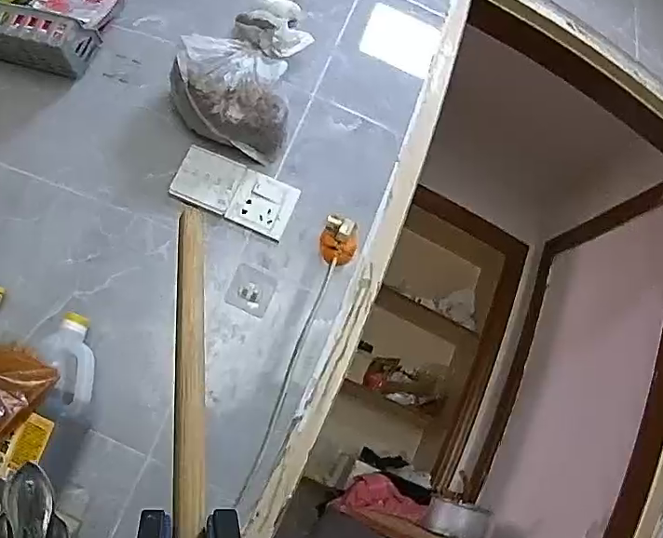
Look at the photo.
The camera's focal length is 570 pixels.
Which of the spot at pixel <358, 181> and the spot at pixel <505, 309> is at the front, depth-wise? Answer in a sentence.
=> The spot at pixel <358, 181> is the nearer one.
Which object lies further away from the lens, the spot at pixel <592, 500> or the spot at pixel <592, 140>? Answer in a sentence.
=> The spot at pixel <592, 140> is more distant.
The spot at pixel <634, 154> — depth (feet)? Tell me briefly.
=> Somewhere near 5.9 feet.
Depth estimate for the spot at pixel <536, 349>, please. In feet, please. Tell me briefly.
=> Approximately 6.6 feet.
